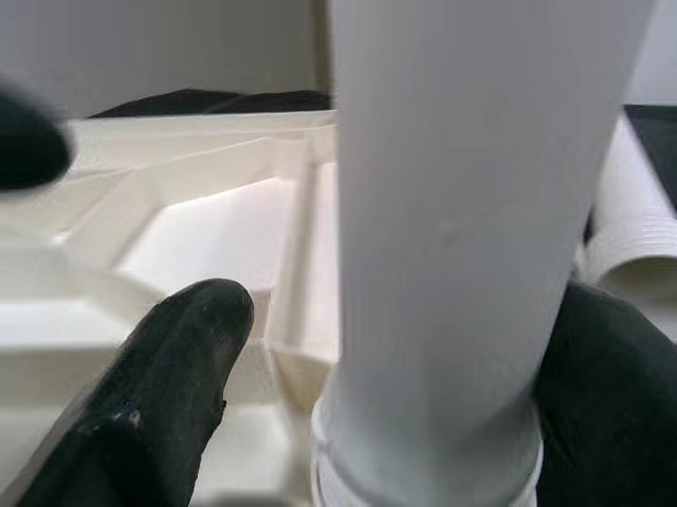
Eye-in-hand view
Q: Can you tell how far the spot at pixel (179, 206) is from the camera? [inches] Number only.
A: 11.3
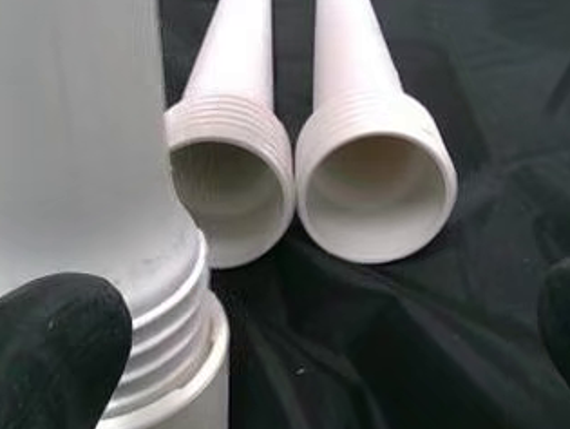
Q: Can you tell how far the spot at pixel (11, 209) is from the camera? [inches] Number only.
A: 4.4
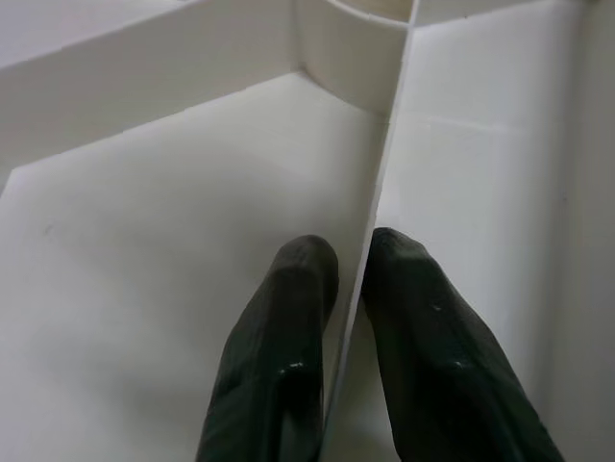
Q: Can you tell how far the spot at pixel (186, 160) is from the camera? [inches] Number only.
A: 5.2
